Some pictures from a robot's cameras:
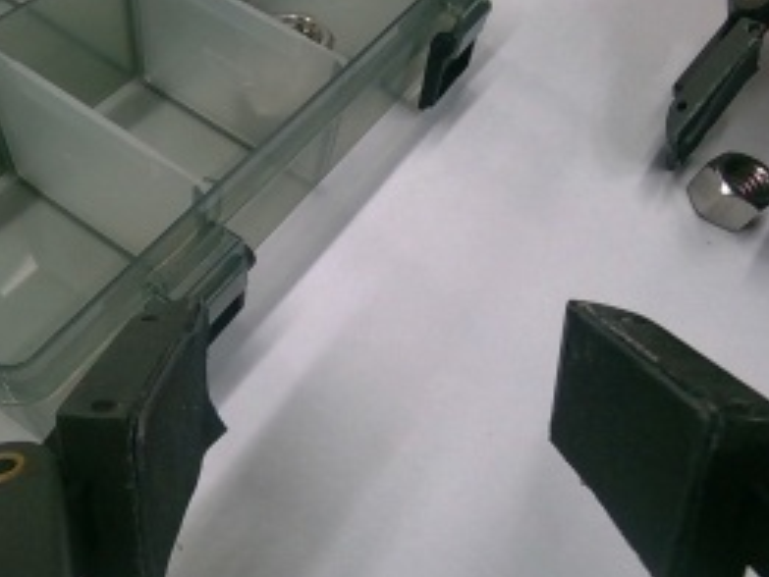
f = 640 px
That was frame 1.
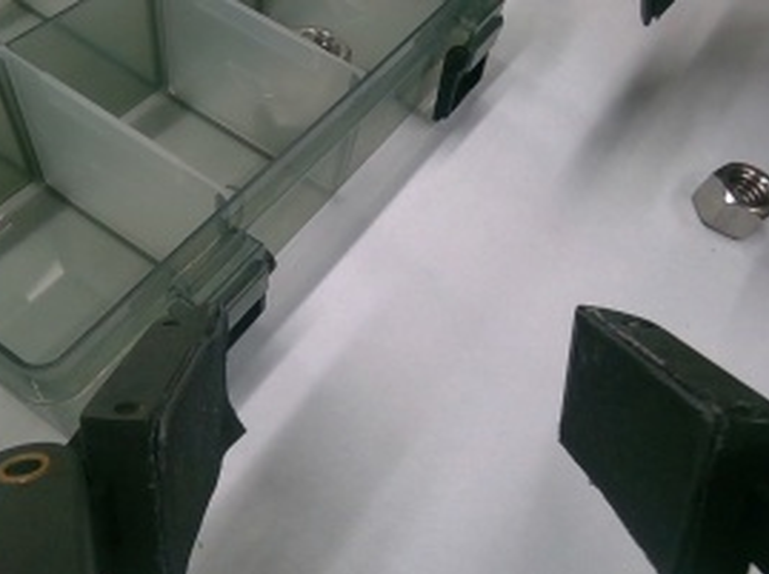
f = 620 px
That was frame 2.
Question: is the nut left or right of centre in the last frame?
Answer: Right

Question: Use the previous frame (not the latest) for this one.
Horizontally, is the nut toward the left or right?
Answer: Right

